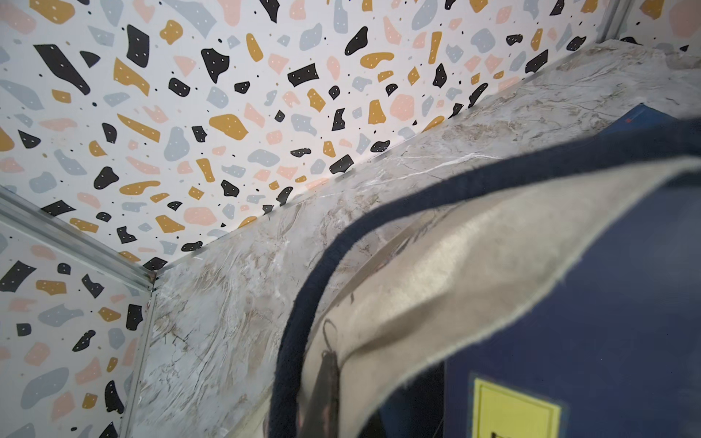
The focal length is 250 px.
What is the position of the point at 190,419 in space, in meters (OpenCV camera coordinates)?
(-0.222, 0.253, 0.348)

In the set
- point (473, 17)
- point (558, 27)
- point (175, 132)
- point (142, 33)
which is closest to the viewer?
point (142, 33)

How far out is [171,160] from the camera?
1.449 feet

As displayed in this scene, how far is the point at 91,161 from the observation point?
401 mm

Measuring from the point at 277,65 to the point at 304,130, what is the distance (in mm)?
113

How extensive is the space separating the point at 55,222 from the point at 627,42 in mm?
1171

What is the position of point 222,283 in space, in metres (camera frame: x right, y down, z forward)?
(-0.240, 0.099, 0.476)

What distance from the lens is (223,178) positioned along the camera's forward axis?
49.4 centimetres

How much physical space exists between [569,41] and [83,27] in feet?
2.906

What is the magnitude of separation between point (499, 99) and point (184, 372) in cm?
78.2

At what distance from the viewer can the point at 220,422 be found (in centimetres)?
33.3

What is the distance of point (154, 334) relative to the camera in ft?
1.497

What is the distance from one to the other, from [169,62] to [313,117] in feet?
0.754

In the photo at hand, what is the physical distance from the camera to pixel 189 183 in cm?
47.8

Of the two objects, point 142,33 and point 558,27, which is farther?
point 558,27

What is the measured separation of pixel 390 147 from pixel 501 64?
0.287 metres

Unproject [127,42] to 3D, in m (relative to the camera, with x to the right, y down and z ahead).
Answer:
(-0.296, -0.236, 0.332)

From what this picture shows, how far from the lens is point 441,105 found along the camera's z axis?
55.6 cm

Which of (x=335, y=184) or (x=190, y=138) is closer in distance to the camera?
(x=190, y=138)

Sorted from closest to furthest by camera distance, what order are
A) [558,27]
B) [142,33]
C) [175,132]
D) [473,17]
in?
[142,33]
[175,132]
[473,17]
[558,27]

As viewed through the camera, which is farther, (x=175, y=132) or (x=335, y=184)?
(x=335, y=184)

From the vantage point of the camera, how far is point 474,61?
0.514m

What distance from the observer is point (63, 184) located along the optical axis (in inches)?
16.05
